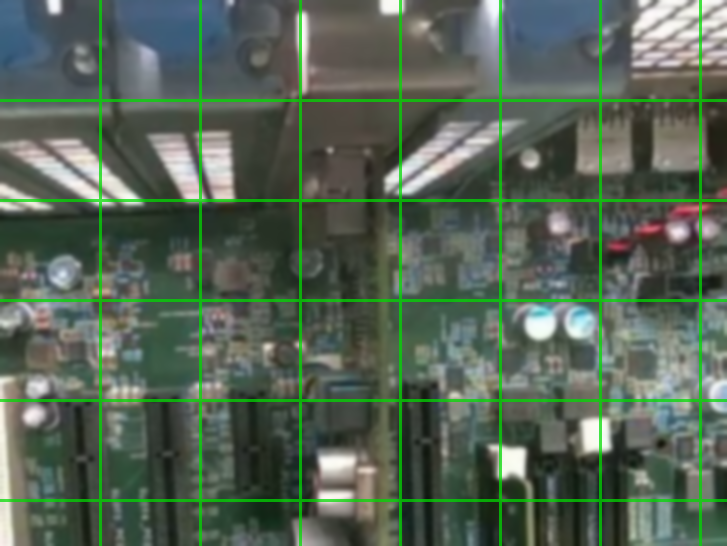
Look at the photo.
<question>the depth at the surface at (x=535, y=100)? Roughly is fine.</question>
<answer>114 mm</answer>
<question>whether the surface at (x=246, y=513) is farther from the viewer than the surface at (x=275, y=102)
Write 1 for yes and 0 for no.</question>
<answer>1</answer>
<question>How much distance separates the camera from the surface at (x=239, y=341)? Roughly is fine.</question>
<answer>212 mm</answer>
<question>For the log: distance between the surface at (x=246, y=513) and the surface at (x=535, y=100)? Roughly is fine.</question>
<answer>135 mm</answer>
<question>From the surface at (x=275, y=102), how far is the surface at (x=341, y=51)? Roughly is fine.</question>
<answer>10 mm</answer>
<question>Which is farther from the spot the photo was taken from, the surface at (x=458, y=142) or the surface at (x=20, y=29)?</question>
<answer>the surface at (x=458, y=142)</answer>
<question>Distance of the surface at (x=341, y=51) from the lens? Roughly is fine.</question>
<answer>104 mm</answer>
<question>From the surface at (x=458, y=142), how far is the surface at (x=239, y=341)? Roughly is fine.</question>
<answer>91 mm</answer>
